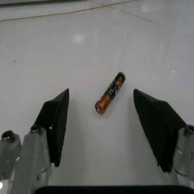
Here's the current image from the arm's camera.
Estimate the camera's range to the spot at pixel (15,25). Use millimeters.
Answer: 215 millimeters.
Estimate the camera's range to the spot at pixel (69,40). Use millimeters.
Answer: 181 millimeters.
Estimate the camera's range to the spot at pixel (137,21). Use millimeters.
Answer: 207 millimeters.
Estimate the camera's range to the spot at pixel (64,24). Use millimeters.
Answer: 209 millimeters.
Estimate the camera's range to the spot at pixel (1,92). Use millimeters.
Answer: 130 millimeters.
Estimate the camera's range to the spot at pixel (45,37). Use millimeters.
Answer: 189 millimeters.
